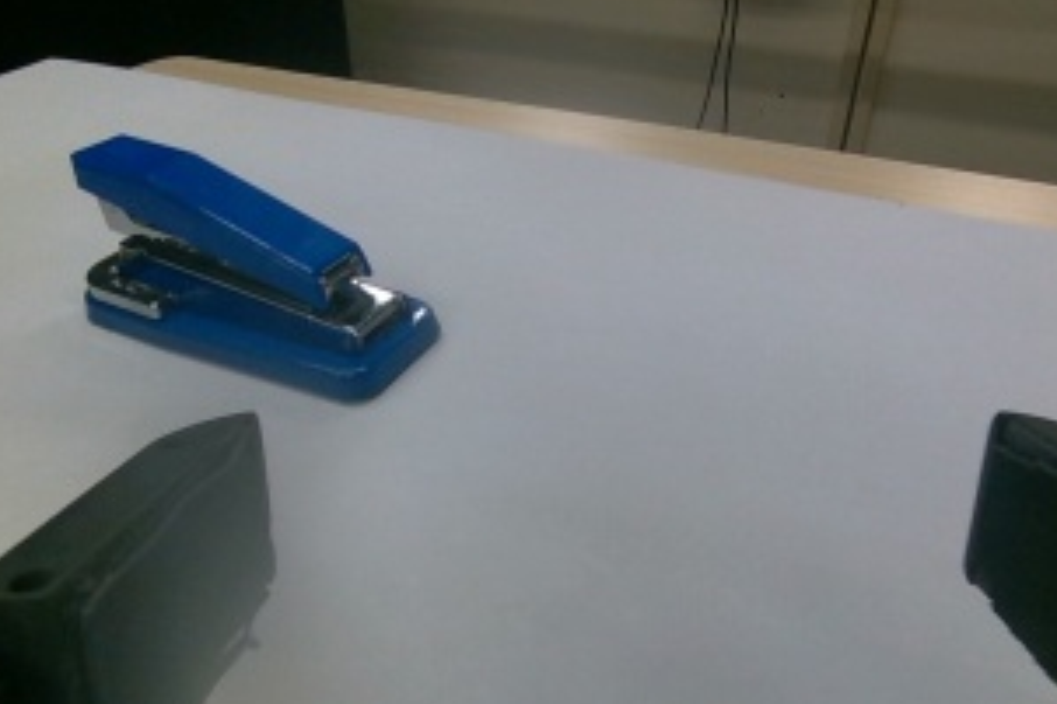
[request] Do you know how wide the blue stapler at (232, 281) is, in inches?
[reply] approx. 2 inches
